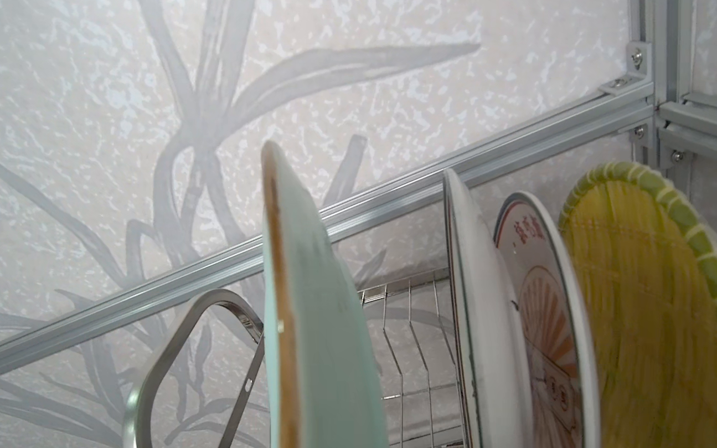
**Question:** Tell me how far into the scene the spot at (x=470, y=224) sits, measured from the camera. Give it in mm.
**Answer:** approx. 149 millimetres

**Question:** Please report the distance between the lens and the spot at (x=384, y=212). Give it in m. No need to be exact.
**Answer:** approx. 0.39 metres

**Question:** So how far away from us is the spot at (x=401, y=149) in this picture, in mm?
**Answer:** approx. 401 millimetres

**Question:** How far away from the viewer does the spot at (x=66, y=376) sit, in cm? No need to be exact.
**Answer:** approx. 54 centimetres

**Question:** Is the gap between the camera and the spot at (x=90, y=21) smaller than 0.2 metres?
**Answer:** no

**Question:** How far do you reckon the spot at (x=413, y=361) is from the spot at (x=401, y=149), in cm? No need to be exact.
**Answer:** approx. 29 centimetres

